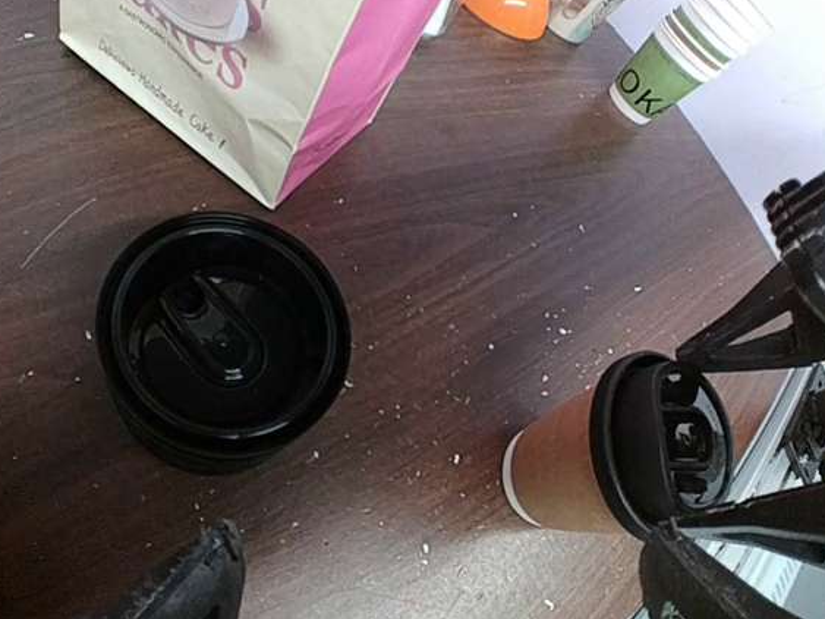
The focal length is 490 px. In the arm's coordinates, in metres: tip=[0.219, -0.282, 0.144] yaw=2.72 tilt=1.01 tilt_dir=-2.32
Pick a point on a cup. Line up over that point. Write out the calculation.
Cup: at (633, 455)
Spot straight below the gripper: (311, 552)
Offset right in the picture: about 0.098 m
Offset up in the picture: about 0.034 m
Picture right, in the arm's axes = (cos(yaw), sin(yaw)) = (cos(2.72), sin(2.72)) = (-0.912, 0.409)
Picture up, in the arm's axes = (-sin(yaw), cos(yaw)) = (-0.409, -0.912)
Move = offset right * picture right + offset up * picture up = 0.098 * (-0.912, 0.409) + 0.034 * (-0.409, -0.912) = (-0.103, 0.009) m
Target = tip + move = (0.219, -0.282) + (-0.103, 0.009) = (0.116, -0.273) m
Length of the move = sqrt((-0.103)^2 + 0.009^2) = 0.103 m
Lined up before moving (within 0.02 m)? 0.103 >= 0.02, so no
